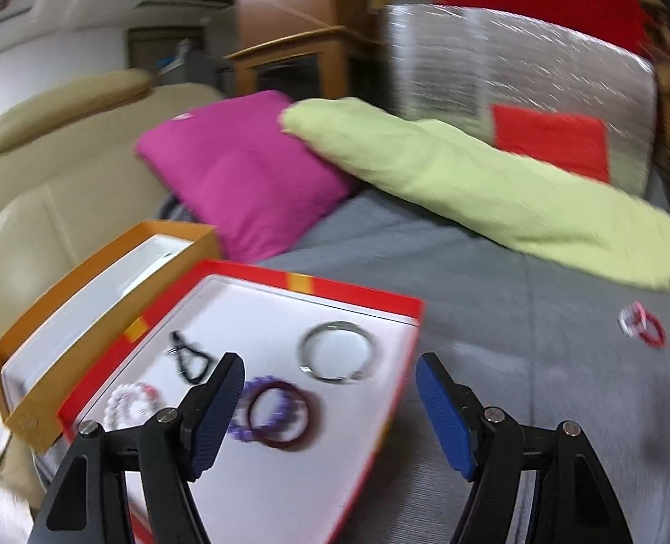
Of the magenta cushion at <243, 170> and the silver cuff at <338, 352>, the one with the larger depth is the magenta cushion.
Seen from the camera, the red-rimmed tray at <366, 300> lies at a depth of 26.7 cm.
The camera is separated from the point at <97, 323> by 21.5 cm.
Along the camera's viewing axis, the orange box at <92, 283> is 30.7 cm out.
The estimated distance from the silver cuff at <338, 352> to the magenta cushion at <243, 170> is 31.0 cm.
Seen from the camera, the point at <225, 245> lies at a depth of 38.0 cm.
